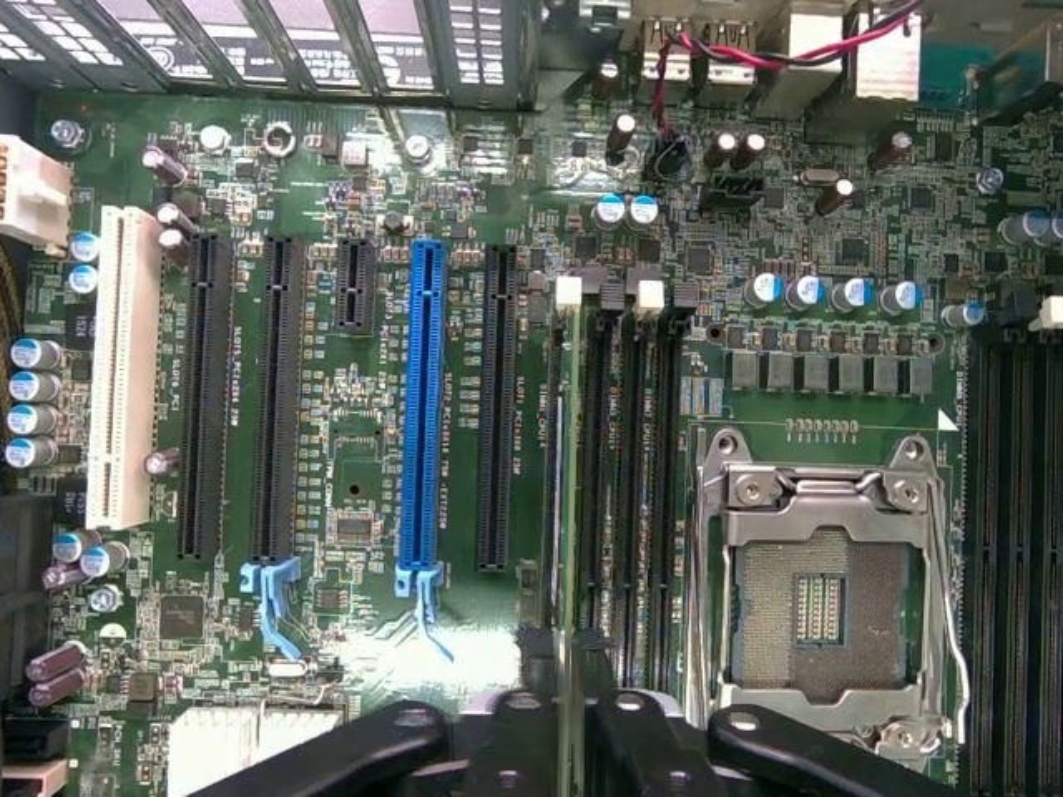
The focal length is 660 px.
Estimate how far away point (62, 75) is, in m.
0.180
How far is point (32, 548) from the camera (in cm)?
17.3
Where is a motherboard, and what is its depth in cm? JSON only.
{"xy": [357, 417], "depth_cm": 18.7}
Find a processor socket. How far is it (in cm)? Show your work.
Position in the image: (822, 600)
Endpoints: (687, 592), (951, 604)
Apparent size = √((951 - 687)² + (604 - 592)²) = 264 px
Real size ≈ 7.8 cm
Depth = focal length · real size / apparent size = 660 · 7.8 / 264 = 19.5 cm
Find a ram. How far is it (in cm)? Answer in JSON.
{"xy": [573, 500], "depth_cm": 18.6}
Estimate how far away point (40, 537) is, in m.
0.176
